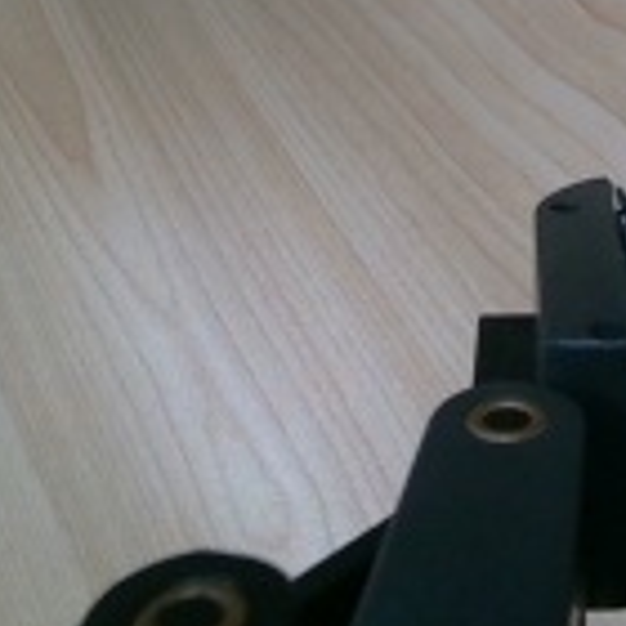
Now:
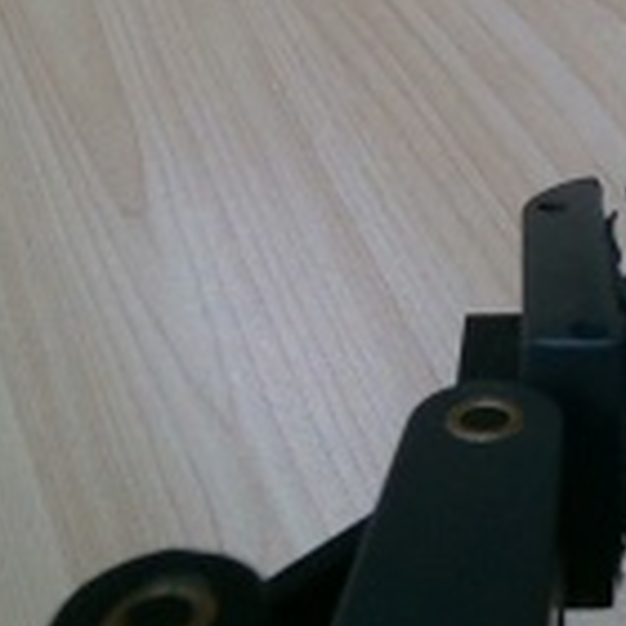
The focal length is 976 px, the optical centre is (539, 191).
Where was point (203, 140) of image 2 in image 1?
[138, 88]
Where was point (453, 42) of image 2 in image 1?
out of view
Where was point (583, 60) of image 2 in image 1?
out of view
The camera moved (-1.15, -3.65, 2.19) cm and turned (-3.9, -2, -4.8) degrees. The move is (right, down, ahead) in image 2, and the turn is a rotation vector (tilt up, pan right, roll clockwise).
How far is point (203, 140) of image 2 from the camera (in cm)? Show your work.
In image 1: (138, 88)
Lens distortion: small
Corrected for the turn = (138, 88) rotated by (3.9, 2, 4.8) degrees = (186, -10)
Parallax in y = -10 - 140 = -150 px
Pixels from centre = -10 - 191 = -201 px
Depth = (focal length * move down - pixels from centre * move ahead) / parallax = (976 * (-3.65) - (-201) * 2.19) / (-150) = (-3562.4 - (-440.19)) / (-150) = -3122.21 / (-150) = 20.8 cm
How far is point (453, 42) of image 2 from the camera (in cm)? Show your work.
In image 1: out of view, so can't triangulate
Estimated depth: about 20.4 cm
